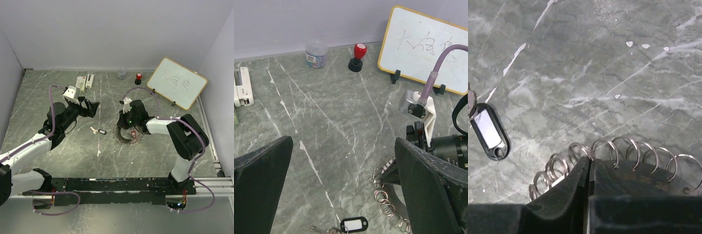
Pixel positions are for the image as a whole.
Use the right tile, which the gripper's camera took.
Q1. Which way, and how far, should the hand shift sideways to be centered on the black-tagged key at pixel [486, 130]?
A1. 8.7 cm to the left, roughly.

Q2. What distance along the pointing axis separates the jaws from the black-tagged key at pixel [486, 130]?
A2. Looks like 3.9 cm.

